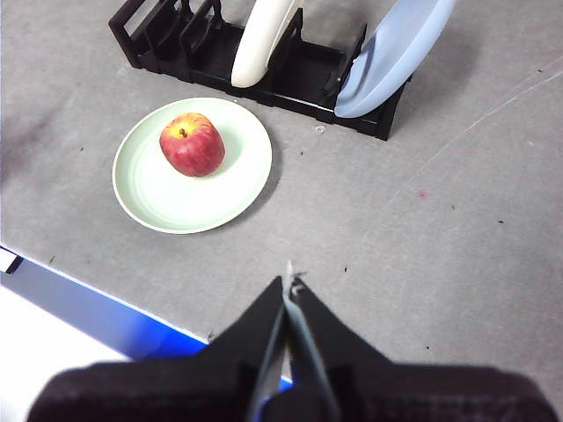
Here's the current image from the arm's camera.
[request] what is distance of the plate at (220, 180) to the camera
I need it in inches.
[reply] 19.8 in
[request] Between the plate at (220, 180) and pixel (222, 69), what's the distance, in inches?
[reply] 7.3 in
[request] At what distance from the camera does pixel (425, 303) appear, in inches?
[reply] 16.7 in
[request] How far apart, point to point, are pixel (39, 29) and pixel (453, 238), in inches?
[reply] 28.0 in
